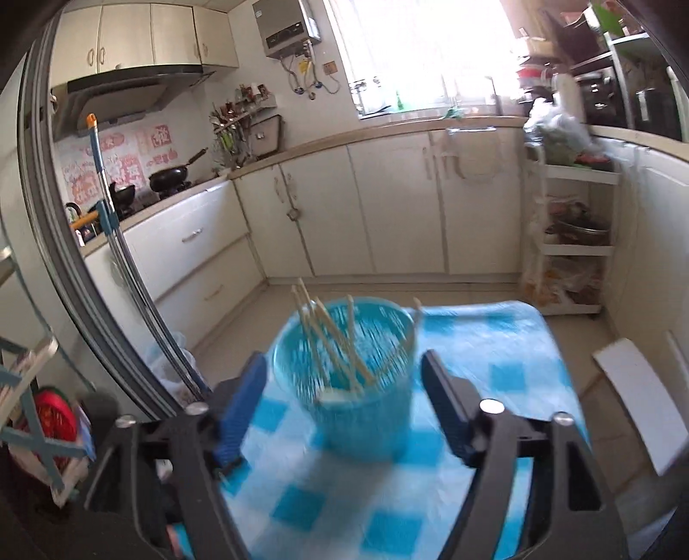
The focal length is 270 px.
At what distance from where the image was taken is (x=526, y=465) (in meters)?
0.19

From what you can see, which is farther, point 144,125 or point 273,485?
point 144,125

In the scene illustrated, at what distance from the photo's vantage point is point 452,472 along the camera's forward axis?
0.22 metres

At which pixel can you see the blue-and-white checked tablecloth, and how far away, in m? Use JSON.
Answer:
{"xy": [495, 345], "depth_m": 0.360}

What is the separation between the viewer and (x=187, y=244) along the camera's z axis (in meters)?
1.10

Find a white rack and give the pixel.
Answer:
(575,250)

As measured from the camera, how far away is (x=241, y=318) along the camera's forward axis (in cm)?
146.2

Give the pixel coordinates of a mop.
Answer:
[112, 216]

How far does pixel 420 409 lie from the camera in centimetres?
31.3

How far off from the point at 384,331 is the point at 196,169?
2025 millimetres

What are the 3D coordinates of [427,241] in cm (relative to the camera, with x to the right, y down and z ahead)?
(38.3, -21.3, 116.4)

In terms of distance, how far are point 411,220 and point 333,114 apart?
3.114 ft

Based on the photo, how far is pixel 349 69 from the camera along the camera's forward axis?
48.82 inches

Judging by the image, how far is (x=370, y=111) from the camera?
1.41 m

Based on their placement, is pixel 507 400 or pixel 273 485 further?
pixel 507 400

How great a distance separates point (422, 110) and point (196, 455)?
1727 mm

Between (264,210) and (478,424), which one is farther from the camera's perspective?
(264,210)

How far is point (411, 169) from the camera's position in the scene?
1010 millimetres

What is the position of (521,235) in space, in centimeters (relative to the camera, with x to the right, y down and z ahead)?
(77.9, -23.1, 96.0)

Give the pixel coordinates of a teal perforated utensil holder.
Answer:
[357, 384]

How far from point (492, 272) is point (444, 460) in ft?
3.57
